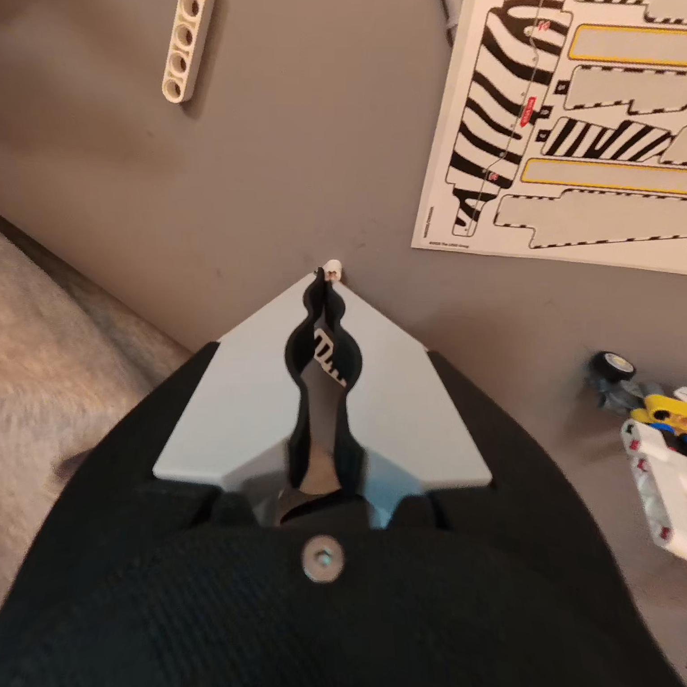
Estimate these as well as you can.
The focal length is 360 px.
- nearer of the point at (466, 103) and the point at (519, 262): the point at (466, 103)
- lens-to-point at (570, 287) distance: 0.156 m
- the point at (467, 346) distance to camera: 0.179 m
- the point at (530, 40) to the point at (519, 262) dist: 0.076 m
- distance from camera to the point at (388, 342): 0.097 m
